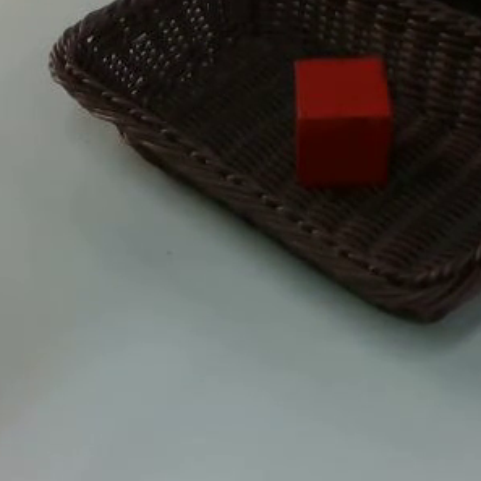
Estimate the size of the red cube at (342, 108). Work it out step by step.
Real size ≈ 6.9 cm
Edge pixels: (342, 58), (344, 186)
Apparent size = √((344 − 342)² + (186 − 58)²) = 128 px
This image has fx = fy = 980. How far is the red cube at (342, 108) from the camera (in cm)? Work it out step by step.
Depth = focal length × real size ÷ apparent size = 980 × 6.9 ÷ 128 = 52.8 cm
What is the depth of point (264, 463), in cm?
45.1
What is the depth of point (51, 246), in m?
0.551
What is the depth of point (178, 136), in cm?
51.0
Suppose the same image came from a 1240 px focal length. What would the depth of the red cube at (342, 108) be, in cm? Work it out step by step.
Depth = focal length × real size ÷ apparent size = 1240 × 6.9 ÷ 128 = 66.8 cm
